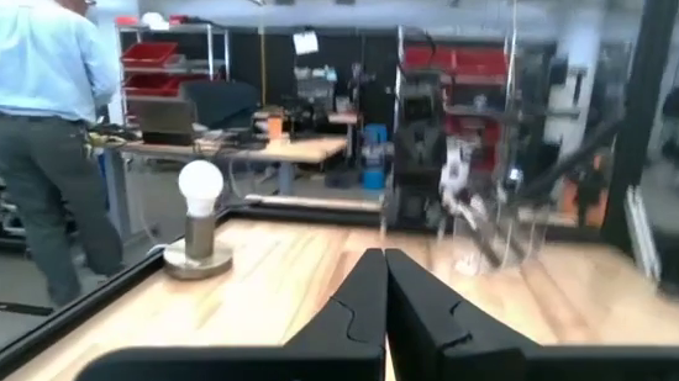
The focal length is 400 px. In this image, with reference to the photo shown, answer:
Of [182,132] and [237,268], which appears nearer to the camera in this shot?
[237,268]

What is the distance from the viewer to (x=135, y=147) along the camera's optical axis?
85.17 inches

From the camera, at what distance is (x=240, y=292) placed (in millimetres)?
514

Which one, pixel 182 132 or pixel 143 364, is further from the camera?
pixel 182 132

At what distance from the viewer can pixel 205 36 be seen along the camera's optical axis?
4448mm

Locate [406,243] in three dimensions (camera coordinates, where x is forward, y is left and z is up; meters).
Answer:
(0.701, -0.119, -0.094)

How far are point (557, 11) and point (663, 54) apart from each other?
11.965ft

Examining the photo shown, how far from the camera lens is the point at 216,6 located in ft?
14.456

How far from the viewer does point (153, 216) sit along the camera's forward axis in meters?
2.974

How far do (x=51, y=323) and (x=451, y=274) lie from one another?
1.616ft

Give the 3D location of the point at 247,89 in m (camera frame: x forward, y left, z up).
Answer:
(3.501, 0.795, 0.874)

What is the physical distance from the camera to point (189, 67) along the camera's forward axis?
4.468 meters

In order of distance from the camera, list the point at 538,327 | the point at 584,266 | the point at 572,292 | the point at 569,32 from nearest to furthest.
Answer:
1. the point at 538,327
2. the point at 572,292
3. the point at 584,266
4. the point at 569,32

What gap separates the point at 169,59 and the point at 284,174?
9.591ft

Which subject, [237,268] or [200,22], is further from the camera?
[200,22]

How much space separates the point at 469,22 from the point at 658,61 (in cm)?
371.5

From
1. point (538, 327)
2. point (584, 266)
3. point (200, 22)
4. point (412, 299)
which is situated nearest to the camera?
point (412, 299)

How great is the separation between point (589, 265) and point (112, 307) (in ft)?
2.260

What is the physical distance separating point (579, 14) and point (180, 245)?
4.177 metres

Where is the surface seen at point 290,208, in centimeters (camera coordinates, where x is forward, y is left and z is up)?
(83.6, 10.1, -3.9)

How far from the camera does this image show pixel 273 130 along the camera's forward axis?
2420 millimetres

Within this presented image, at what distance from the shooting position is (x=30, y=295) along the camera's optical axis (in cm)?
196.1

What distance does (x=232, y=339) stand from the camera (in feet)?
1.365
